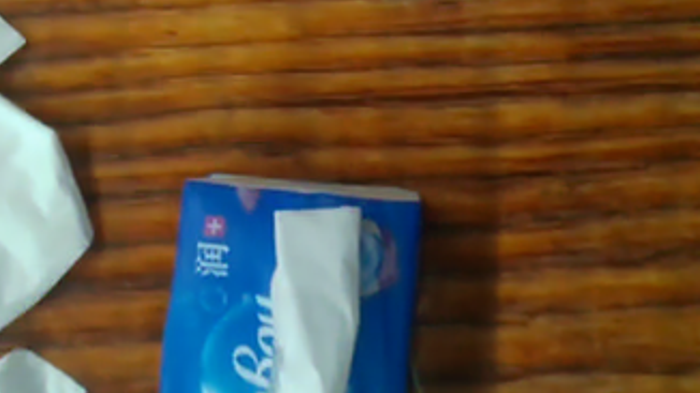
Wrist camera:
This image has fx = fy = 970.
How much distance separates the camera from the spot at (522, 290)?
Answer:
413 millimetres
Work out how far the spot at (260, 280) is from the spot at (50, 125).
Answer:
126 millimetres
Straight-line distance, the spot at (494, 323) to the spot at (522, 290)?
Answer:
18 millimetres
